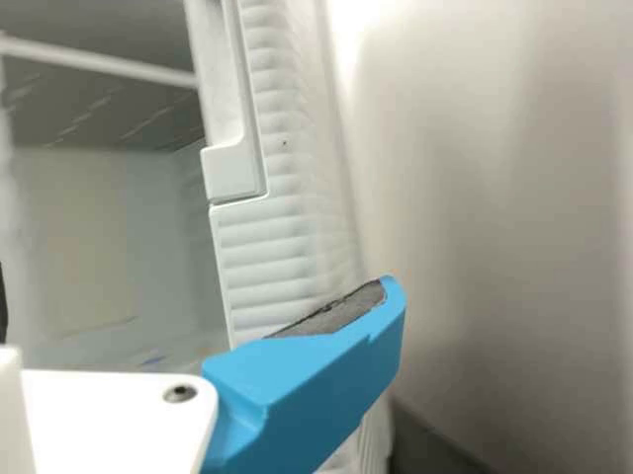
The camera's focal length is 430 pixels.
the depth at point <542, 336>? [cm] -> about 21.2cm
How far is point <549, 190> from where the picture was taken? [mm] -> about 202mm
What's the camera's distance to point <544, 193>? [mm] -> about 204mm
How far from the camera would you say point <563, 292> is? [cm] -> about 20.3cm
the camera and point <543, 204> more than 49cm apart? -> no
